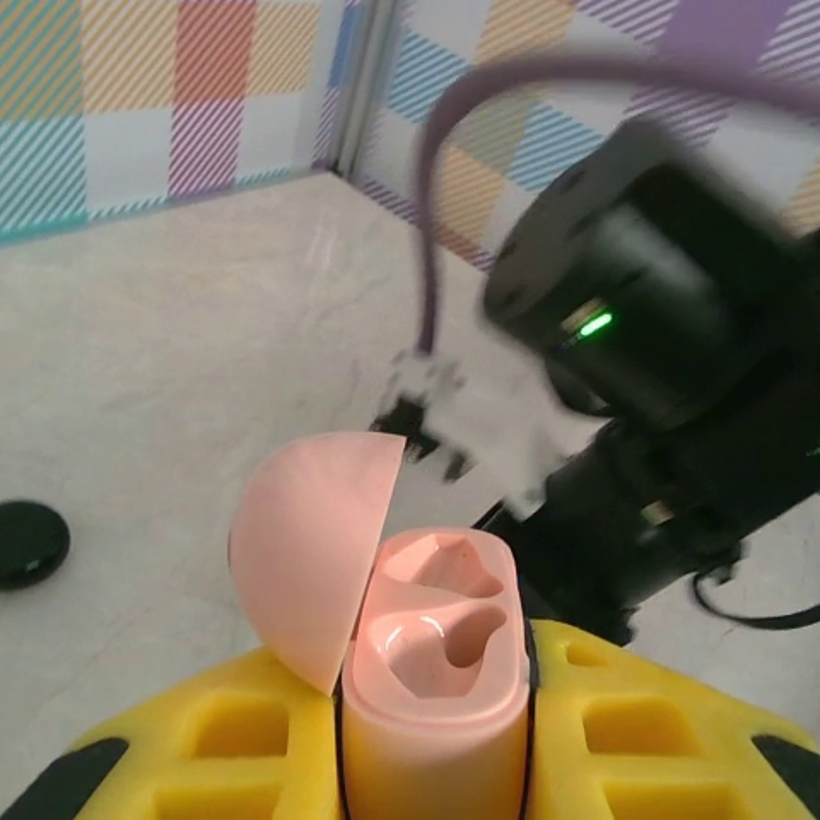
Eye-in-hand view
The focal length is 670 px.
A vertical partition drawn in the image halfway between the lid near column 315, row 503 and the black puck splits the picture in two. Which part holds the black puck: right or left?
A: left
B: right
A: left
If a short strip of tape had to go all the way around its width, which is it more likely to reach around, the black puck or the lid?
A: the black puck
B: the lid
B: the lid
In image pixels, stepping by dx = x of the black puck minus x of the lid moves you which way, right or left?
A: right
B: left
B: left
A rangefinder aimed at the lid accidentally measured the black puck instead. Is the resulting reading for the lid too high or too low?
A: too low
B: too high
B: too high
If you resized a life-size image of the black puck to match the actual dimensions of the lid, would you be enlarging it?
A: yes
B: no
B: no
